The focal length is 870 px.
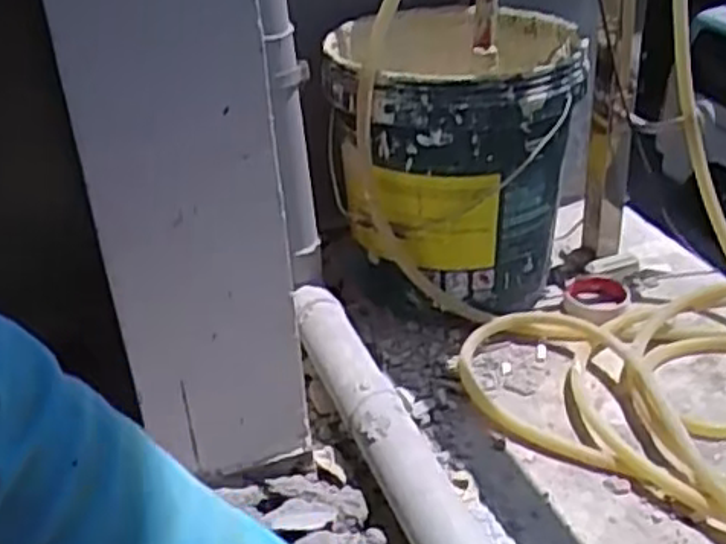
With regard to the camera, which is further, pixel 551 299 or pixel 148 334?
pixel 551 299

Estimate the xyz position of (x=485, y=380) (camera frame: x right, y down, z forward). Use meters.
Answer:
(0.139, 0.123, 0.981)

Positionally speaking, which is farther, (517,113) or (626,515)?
(517,113)

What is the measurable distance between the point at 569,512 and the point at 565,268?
1.445 feet

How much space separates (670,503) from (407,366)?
324 millimetres

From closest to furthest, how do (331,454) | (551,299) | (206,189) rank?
(206,189) → (331,454) → (551,299)

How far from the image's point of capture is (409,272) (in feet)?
3.38

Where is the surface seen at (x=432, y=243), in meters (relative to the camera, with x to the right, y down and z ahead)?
(0.081, -0.034, 1.006)

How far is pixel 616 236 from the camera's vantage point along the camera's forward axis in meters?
1.20

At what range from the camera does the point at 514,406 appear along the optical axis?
94.8 cm

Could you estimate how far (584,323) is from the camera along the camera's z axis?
40.49 inches

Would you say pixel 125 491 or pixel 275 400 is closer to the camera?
pixel 125 491

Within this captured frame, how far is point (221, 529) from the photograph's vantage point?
31.0 centimetres

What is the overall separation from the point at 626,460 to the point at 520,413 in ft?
0.41

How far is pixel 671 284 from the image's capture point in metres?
1.14

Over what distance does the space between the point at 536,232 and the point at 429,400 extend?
251 mm

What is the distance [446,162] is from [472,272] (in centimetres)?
14.3

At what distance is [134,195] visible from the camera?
68.0 centimetres

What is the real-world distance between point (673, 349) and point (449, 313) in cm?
26.7

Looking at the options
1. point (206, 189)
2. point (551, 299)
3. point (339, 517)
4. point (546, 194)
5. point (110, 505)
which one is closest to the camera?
point (110, 505)

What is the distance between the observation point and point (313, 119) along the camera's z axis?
3.375 feet

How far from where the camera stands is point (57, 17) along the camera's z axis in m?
0.65

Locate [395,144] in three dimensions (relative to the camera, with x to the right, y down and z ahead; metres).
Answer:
(0.036, -0.140, 0.950)
